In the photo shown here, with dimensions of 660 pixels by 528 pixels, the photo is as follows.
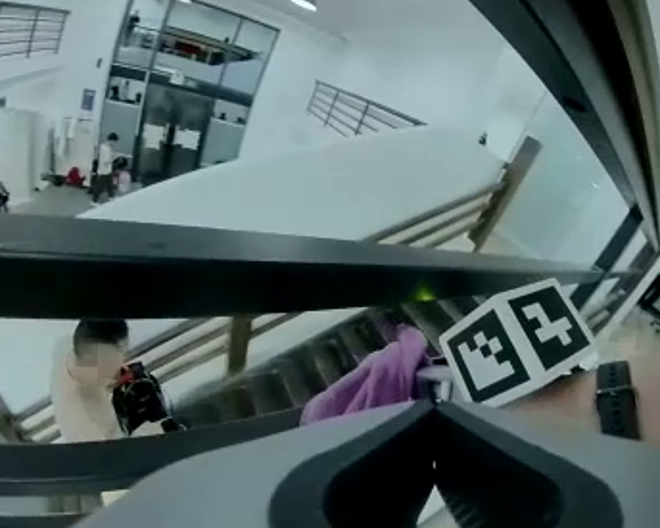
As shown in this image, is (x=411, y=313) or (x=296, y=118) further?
(x=296, y=118)

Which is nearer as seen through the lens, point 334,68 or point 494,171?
point 494,171

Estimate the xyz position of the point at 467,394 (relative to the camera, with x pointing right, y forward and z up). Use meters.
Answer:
(0.091, 0.177, -0.094)

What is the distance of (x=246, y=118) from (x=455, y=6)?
525.6 centimetres

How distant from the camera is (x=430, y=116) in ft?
10.83

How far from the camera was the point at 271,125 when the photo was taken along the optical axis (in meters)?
6.75

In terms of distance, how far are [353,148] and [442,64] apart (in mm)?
2727

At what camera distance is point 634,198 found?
0.905 ft

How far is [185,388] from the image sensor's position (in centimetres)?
219.2

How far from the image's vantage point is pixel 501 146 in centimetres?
341.3

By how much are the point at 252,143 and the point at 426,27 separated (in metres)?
4.81

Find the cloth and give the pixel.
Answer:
(363, 381)

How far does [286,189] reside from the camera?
5.469 feet

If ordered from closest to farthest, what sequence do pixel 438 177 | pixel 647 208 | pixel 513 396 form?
pixel 513 396, pixel 647 208, pixel 438 177

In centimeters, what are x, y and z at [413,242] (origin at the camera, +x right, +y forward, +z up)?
(64.7, 221.7, 16.9)

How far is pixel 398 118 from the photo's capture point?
146.08 inches

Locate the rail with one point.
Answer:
(194,281)

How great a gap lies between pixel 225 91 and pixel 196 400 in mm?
6399

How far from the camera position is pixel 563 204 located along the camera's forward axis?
297.1 centimetres
